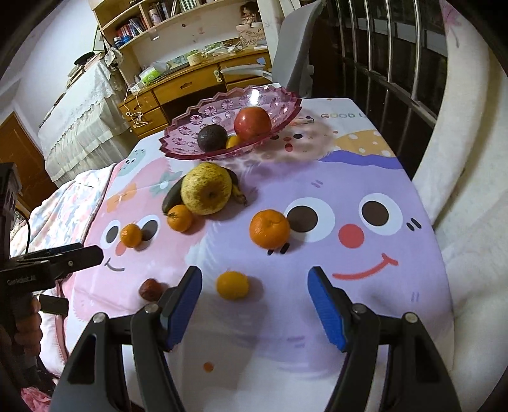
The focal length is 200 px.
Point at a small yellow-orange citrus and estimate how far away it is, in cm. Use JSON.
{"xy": [232, 285], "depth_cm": 18.9}
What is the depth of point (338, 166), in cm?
27.7
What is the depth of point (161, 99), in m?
1.038
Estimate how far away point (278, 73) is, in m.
0.687
